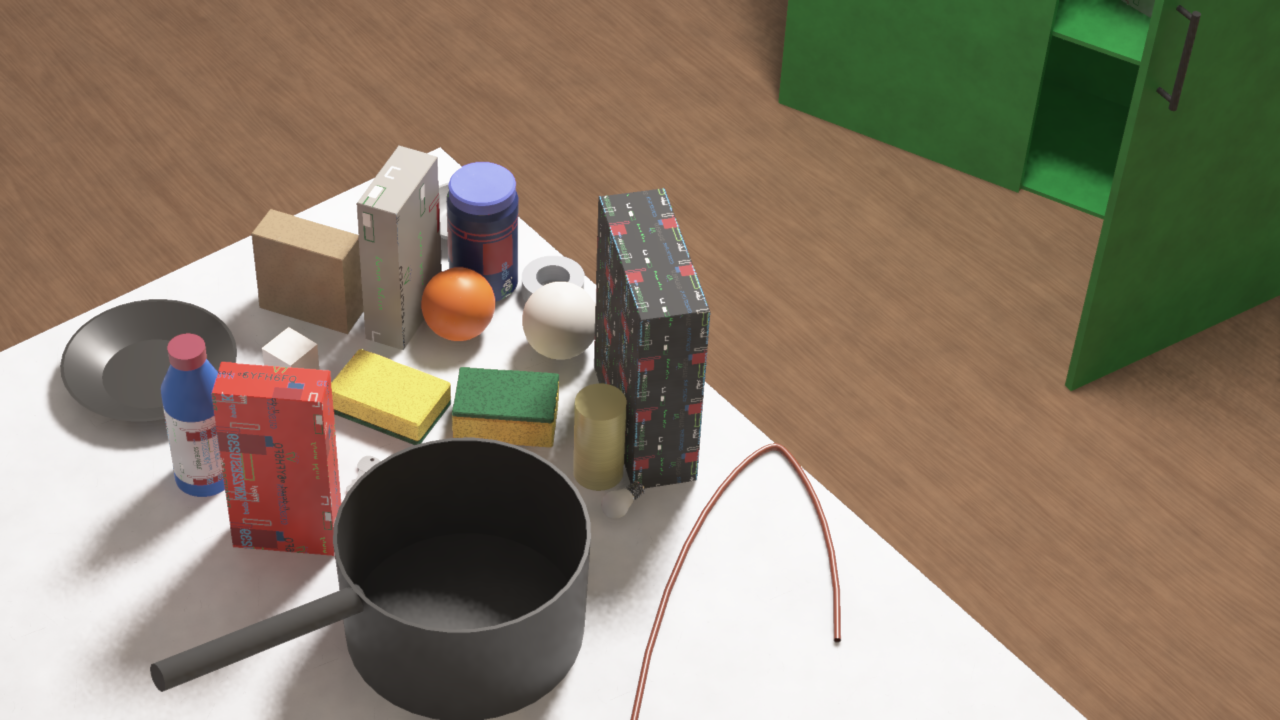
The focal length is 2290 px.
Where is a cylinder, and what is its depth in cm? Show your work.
Location: (599, 436)
Edges: (574, 436), (624, 437)
Size in the image = √((624 - 574)² + (437 - 436)²) = 50 px
Real size ≈ 4.2 cm
Distance from the camera = focal length · real size / size in the image = 2290 · 4.2 / 50 = 192.4 cm
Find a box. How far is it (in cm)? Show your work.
Location: (651, 334)
Edges: (647, 487), (655, 189)
Size in the image = √((655 - 647)² + (487 - 189)²) = 298 px
Real size ≈ 25.5 cm
Distance from the camera = focal length · real size / size in the image = 2290 · 25.5 / 298 = 196.0 cm
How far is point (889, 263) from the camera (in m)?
3.464
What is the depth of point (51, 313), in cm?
332.5
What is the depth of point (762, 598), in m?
1.890
